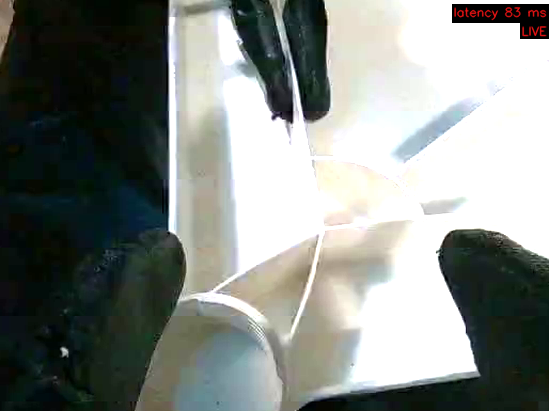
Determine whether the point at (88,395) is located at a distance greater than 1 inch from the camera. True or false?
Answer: true
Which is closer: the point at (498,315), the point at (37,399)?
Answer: the point at (37,399)
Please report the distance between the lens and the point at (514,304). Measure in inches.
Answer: 2.8 inches
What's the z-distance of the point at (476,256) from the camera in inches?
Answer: 3.2 inches
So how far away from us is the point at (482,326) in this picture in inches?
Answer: 3.2 inches
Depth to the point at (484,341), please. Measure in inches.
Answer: 3.2 inches
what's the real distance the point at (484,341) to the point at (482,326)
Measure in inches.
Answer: 0.1 inches
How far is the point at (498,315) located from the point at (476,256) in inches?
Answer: 0.5 inches
